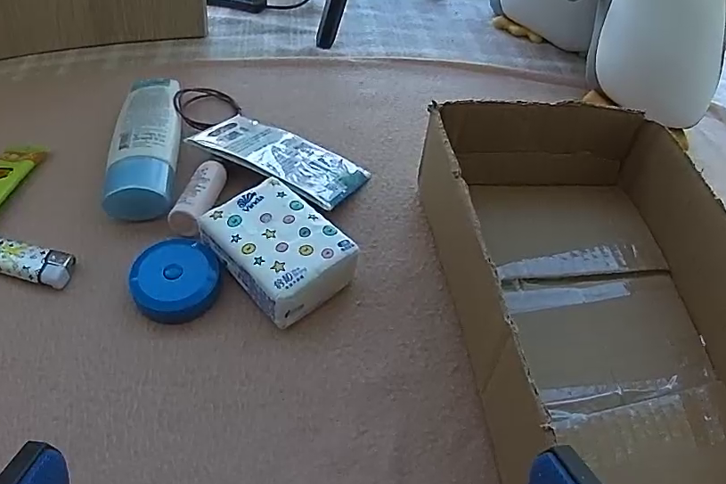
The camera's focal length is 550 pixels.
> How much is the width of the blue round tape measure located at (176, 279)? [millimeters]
Approximately 50 mm.
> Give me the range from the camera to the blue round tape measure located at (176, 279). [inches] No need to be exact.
It's roughly 11 in from the lens.
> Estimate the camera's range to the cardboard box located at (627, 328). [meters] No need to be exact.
Depth: 0.27 m.
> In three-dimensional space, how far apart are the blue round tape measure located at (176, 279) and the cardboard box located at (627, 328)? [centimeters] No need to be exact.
The distance is about 25 cm.
